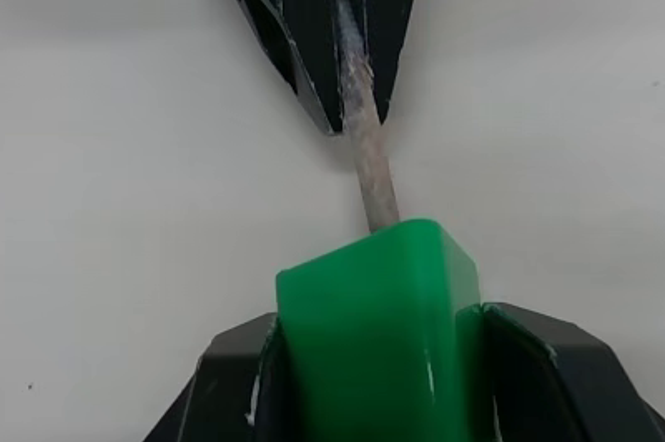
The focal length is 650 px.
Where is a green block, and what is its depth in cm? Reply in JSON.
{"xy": [381, 339], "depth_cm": 8.1}
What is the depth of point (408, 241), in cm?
8.2
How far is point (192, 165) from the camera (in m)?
0.108
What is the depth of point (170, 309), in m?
0.101
